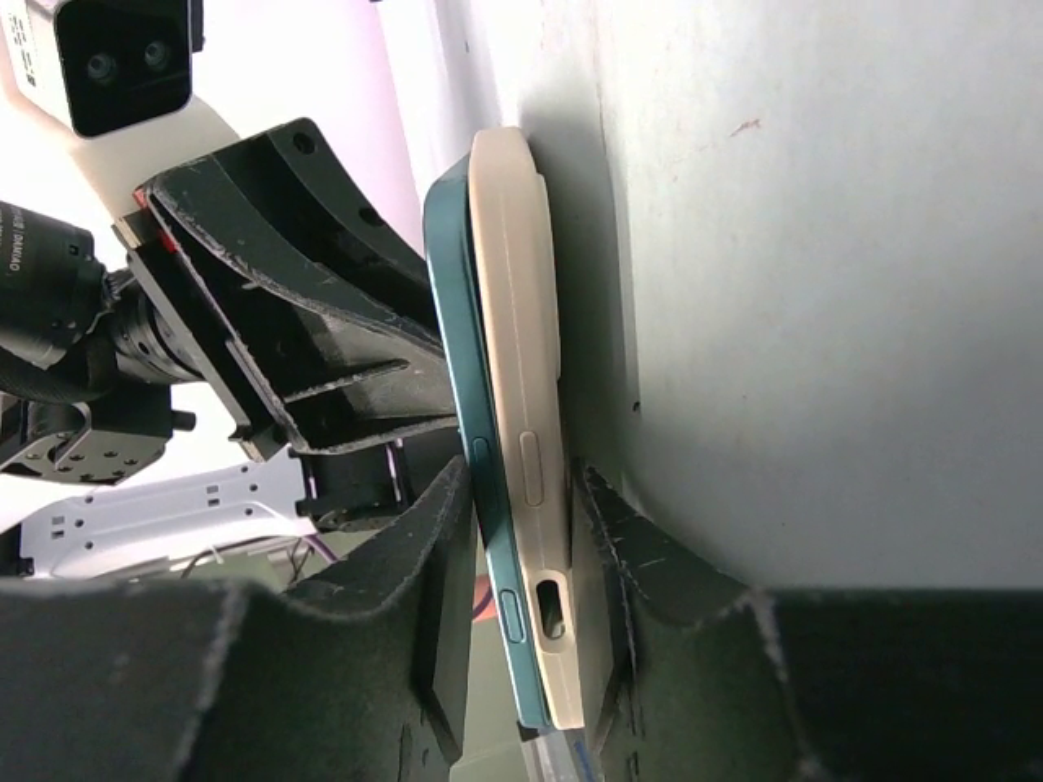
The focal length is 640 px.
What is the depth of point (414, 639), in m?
0.068
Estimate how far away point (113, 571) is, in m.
0.482
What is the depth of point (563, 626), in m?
0.144
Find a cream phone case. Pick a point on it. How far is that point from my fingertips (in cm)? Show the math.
Where the fingertips would meet: pixel (523, 467), depth ≈ 14.9 cm
Cream phone case: pixel (509, 191), depth ≈ 11.1 cm
Forward = object depth − fingertip depth = 11.1 − 14.9 = -3.8 cm
Right of the fingertips ≈ -0.2 cm
Down from the fingertips ≈ -5.2 cm
Distance = √(forward² + right² + down²) = √((-3.8)² + (-0.2)² + (-5.2)²) = 6.4 cm
